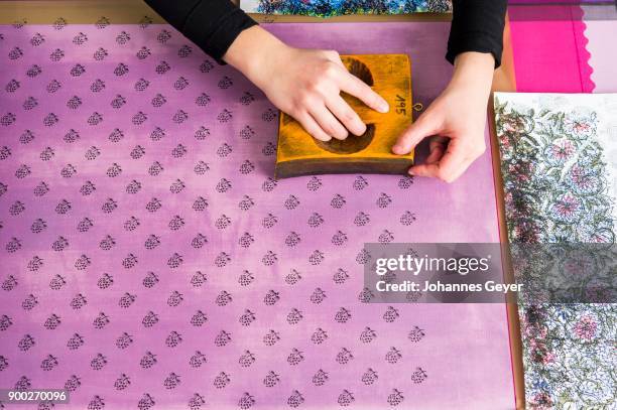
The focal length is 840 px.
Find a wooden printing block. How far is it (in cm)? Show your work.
Pixel: (354, 146)
Edge pixels: (276, 177), (410, 82)
Size in the image = sqrt((410 - 276)**2 + (177 - 82)**2) = 164 px
Real size ~ 20.0 cm
Distance = focal length * real size / size in the image = 840 * 20.0 / 164 = 102.4 cm
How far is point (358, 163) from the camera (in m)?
1.02
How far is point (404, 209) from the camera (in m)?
1.04
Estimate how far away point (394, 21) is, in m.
1.13
